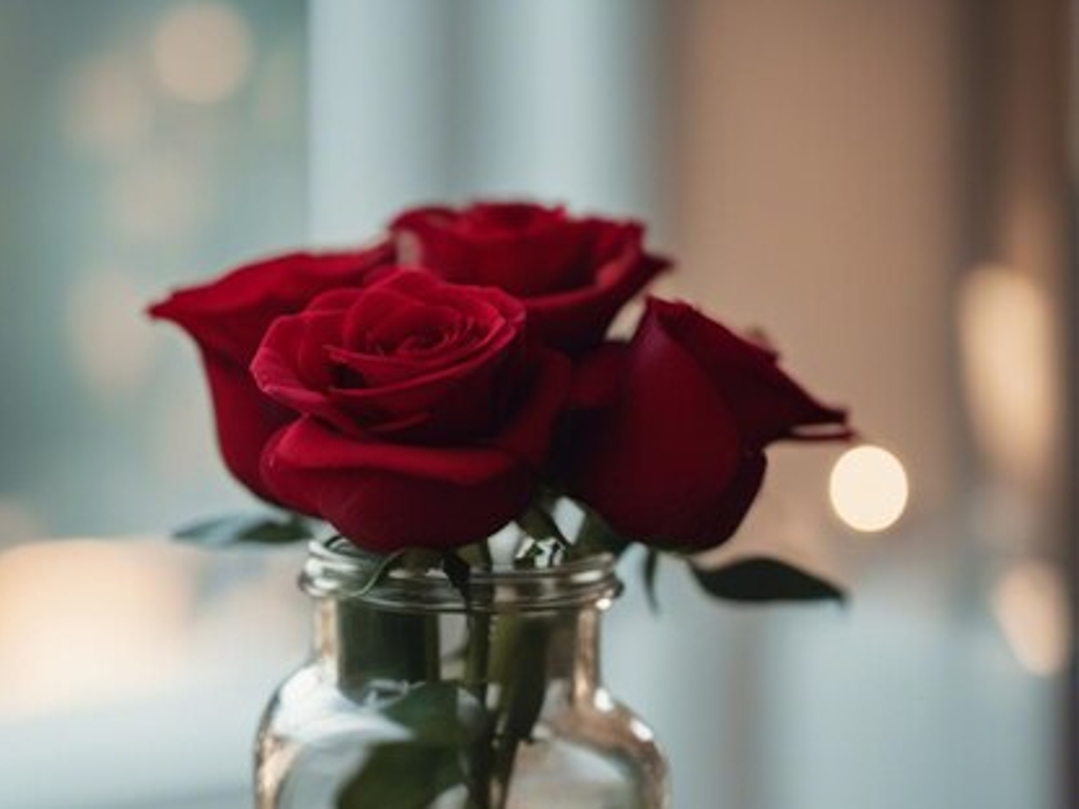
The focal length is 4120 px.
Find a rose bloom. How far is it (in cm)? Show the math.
Location: (411, 410)
Edge pixels: (265, 395), (564, 403)
Size in pixels = √((564 - 265)² + (403 - 395)²) = 299 px
True size ≈ 6.4 cm
Depth = focal length × true size / size in pixels = 4120 × 6.4 / 299 = 88.2 cm
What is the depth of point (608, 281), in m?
0.93
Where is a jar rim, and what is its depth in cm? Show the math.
Location: (444, 595)
Edge pixels: (302, 576), (621, 589)
Size in pixels = √((621 - 302)² + (589 - 576)²) = 319 px
True size ≈ 7.2 cm
Depth = focal length × true size / size in pixels = 4120 × 7.2 / 319 = 93.0 cm
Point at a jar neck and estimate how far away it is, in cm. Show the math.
Location: (465, 633)
Edge pixels: (315, 631), (600, 626)
Size in pixels = √((600 - 315)² + (631 - 626)²) = 285 px
True size ≈ 6.5 cm
Depth = focal length × true size / size in pixels = 4120 × 6.5 / 285 = 94.0 cm
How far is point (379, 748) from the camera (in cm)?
94.6
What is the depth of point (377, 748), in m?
0.95
